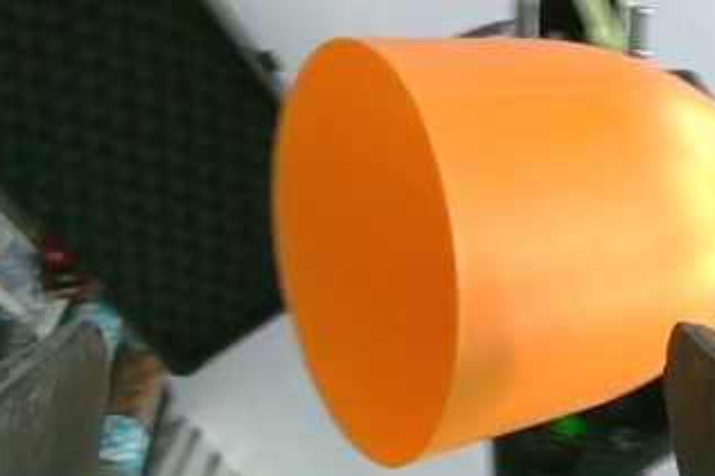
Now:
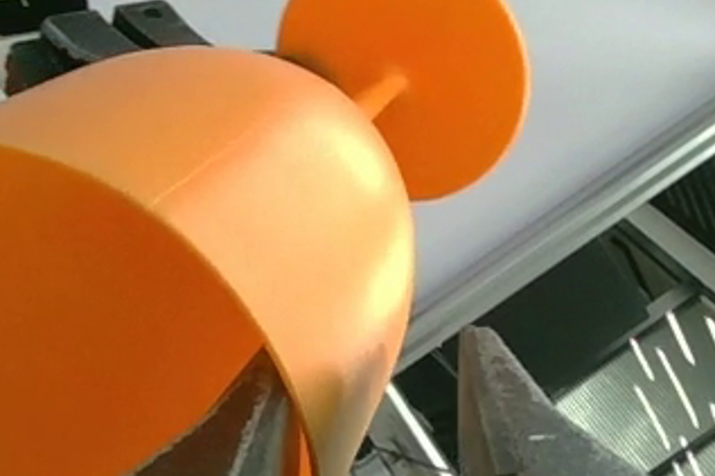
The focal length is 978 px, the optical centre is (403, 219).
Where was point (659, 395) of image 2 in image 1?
out of view
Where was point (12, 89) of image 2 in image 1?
hidden
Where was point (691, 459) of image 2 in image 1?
out of view
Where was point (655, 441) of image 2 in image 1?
out of view
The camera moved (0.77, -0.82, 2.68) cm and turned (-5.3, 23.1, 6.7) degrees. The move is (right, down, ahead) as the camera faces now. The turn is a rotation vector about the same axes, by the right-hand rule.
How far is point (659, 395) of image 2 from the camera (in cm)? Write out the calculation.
Same point in image 1: out of view, so can't triangulate
Depth ≈ 492.5 cm
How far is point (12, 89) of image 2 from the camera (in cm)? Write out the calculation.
Same point in image 1: hidden, so can't triangulate
Depth ≈ 34.1 cm
